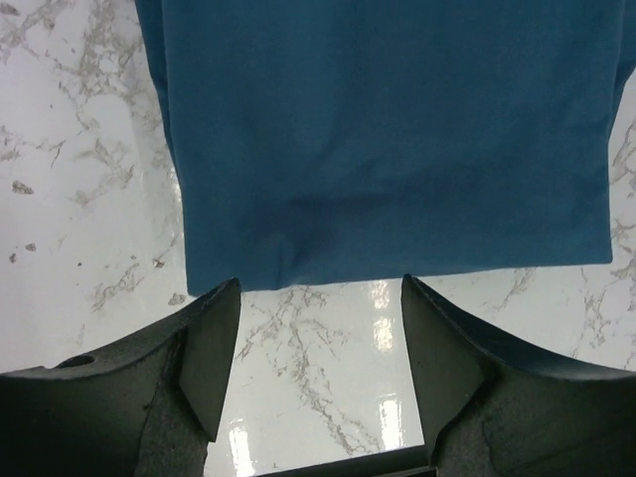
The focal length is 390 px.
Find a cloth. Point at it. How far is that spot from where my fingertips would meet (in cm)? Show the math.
Where the fingertips would meet: at (319, 288), depth ≈ 14.9 cm
Cloth: at (365, 139), depth ≈ 20.4 cm
Forward = object depth - fingertip depth = 20.4 - 14.9 = 5.5 cm
Right of the fingertips ≈ 2.3 cm
Down from the fingertips ≈ -7.1 cm
Straight-line distance = √(forward² + right² + down²) = √(5.5² + 2.3² + (-7.1)²) = 9.3 cm
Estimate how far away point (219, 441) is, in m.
0.27
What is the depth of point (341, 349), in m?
0.26
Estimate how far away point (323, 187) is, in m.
0.21
